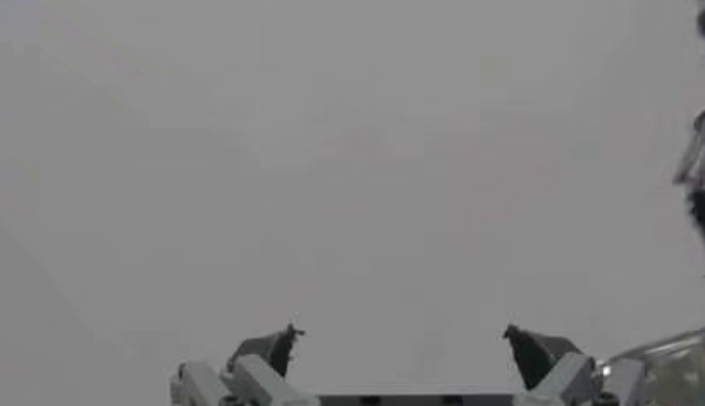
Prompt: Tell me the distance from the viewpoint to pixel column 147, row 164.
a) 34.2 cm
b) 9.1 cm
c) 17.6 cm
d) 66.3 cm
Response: d) 66.3 cm

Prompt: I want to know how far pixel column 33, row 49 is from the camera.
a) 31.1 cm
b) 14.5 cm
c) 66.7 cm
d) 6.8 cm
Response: c) 66.7 cm

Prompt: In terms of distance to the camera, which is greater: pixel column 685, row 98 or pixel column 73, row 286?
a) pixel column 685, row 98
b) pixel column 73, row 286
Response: a) pixel column 685, row 98

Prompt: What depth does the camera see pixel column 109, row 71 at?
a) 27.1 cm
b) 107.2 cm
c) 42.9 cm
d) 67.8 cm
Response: d) 67.8 cm

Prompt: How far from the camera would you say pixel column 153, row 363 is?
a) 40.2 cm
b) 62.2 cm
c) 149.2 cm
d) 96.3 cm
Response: b) 62.2 cm

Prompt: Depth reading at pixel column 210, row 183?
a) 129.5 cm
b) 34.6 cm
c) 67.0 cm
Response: c) 67.0 cm

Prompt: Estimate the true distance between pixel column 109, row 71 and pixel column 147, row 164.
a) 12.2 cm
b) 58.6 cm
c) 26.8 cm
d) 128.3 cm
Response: a) 12.2 cm

